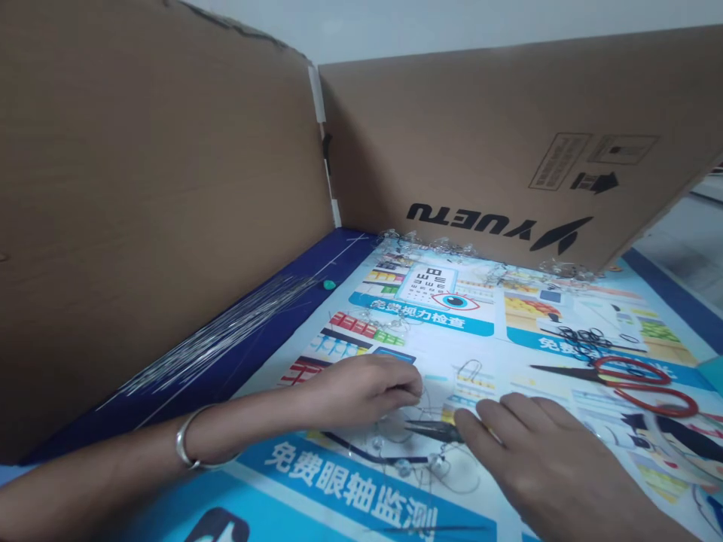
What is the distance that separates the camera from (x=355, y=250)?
0.621 m

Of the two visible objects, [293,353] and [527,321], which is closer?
[293,353]

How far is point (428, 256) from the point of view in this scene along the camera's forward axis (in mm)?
562

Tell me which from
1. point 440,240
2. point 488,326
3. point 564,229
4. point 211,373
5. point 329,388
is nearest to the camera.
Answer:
point 329,388

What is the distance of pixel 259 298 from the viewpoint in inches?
17.62

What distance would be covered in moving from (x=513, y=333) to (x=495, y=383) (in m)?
0.115

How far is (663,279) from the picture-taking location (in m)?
0.510

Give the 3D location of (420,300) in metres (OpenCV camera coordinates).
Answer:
(0.110, 0.072, 0.434)

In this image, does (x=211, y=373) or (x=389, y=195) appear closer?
(x=211, y=373)

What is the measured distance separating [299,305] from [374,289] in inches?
5.61

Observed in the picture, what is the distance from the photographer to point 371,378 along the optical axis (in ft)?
0.654

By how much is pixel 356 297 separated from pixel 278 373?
0.639ft

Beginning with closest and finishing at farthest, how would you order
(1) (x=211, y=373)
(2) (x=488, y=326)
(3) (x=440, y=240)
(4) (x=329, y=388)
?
1. (4) (x=329, y=388)
2. (1) (x=211, y=373)
3. (2) (x=488, y=326)
4. (3) (x=440, y=240)

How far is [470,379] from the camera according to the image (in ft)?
0.982

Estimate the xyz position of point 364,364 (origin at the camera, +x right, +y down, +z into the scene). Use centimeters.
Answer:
(0.3, 11.1, 21.5)

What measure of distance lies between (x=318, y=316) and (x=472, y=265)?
380 millimetres

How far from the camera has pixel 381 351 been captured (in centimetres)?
34.5

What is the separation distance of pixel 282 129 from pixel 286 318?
44.9cm

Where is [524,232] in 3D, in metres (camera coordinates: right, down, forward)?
(0.345, -0.110, 0.480)

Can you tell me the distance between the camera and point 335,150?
569 mm

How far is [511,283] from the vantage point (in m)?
0.466

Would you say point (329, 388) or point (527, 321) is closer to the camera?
point (329, 388)

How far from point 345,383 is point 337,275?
333 millimetres
